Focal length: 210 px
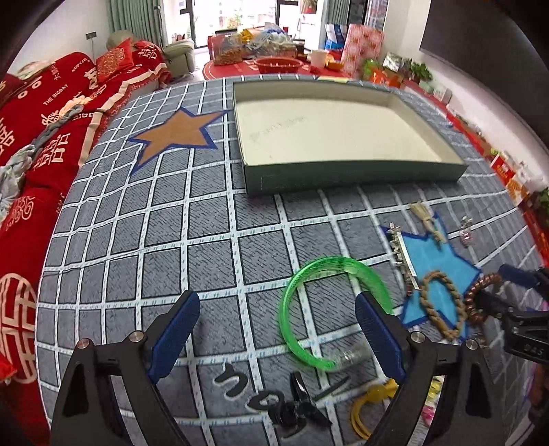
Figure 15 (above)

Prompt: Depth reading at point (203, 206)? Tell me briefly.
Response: Looking through the camera, point (203, 206) is about 17.1 centimeters away.

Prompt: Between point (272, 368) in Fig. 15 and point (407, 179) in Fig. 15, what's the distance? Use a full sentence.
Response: From point (272, 368) in Fig. 15 to point (407, 179) in Fig. 15 it is 21.9 centimeters.

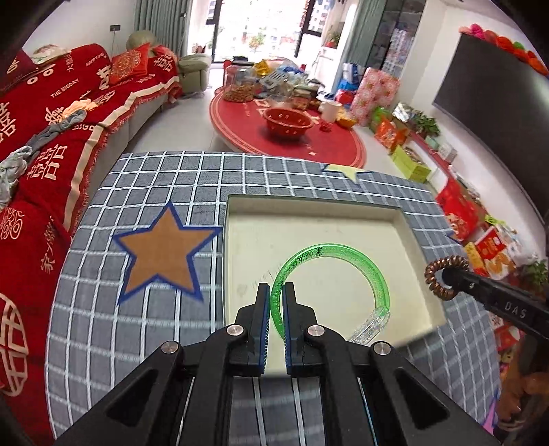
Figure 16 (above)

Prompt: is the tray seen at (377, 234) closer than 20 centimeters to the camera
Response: no

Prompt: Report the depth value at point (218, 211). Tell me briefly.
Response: Point (218, 211) has a depth from the camera of 29.2 centimeters.

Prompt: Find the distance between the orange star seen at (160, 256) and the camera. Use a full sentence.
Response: The z-distance from the camera to the orange star seen at (160, 256) is 23.5 centimeters.

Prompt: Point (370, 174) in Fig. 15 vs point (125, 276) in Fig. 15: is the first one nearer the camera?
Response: no

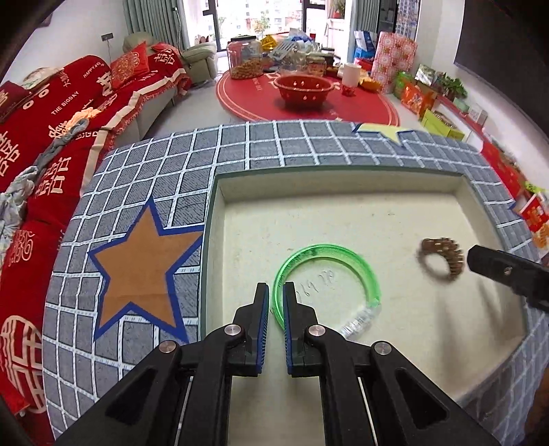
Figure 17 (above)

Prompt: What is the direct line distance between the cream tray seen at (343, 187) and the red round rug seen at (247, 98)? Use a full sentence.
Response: The segment joining the cream tray seen at (343, 187) and the red round rug seen at (247, 98) has a length of 61.2 centimeters.

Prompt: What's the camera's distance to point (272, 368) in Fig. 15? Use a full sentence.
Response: Seen from the camera, point (272, 368) in Fig. 15 lies at a depth of 11.1 centimeters.

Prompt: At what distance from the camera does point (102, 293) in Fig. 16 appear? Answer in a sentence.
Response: The distance from the camera to point (102, 293) in Fig. 16 comes out to 18.6 centimeters.

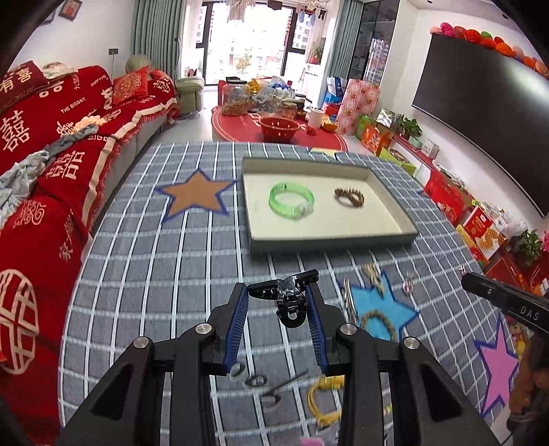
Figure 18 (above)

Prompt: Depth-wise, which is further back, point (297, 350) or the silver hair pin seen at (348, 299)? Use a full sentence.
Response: Ranking point (297, 350) and the silver hair pin seen at (348, 299) by depth, the farther comes out as the silver hair pin seen at (348, 299).

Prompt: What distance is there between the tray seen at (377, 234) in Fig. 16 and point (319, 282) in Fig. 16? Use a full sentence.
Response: The distance of the tray seen at (377, 234) in Fig. 16 from point (319, 282) in Fig. 16 is about 14.5 centimeters.

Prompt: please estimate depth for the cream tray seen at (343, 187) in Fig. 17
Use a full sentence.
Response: The distance between the lens and the cream tray seen at (343, 187) in Fig. 17 is 19.1 centimeters.

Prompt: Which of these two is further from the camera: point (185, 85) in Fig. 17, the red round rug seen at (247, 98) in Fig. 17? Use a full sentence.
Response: Out of point (185, 85) in Fig. 17 and the red round rug seen at (247, 98) in Fig. 17, the one further from the camera is point (185, 85) in Fig. 17.

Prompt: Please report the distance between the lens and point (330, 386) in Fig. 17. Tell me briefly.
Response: The depth at point (330, 386) in Fig. 17 is 4.6 centimeters.

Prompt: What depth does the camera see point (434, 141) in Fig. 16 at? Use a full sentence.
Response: The distance between the lens and point (434, 141) in Fig. 16 is 157.0 centimeters.

